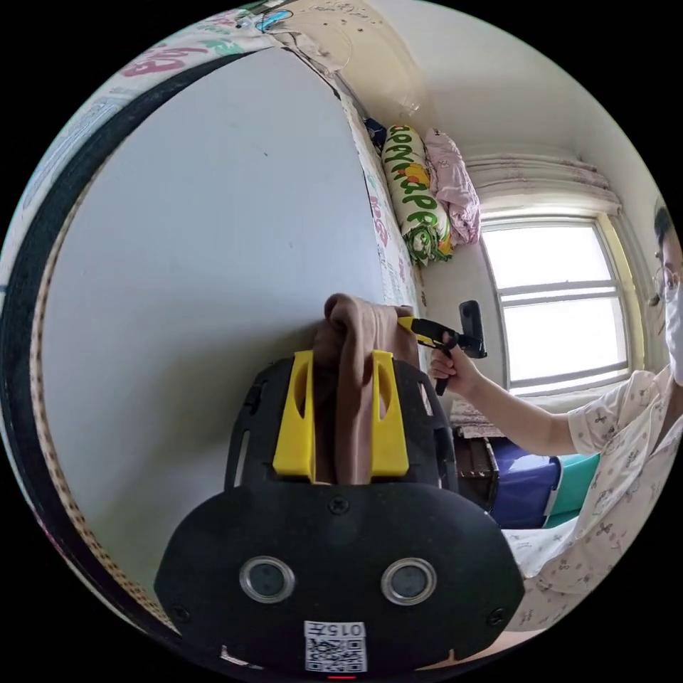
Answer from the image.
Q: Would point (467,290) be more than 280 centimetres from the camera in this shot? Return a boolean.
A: False
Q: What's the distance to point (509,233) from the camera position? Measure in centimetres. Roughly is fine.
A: 151 centimetres
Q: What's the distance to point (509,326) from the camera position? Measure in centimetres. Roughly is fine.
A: 158 centimetres
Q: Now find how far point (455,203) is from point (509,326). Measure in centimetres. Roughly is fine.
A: 130 centimetres
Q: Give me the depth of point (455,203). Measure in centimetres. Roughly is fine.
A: 100 centimetres
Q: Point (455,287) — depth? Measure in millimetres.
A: 1576 millimetres
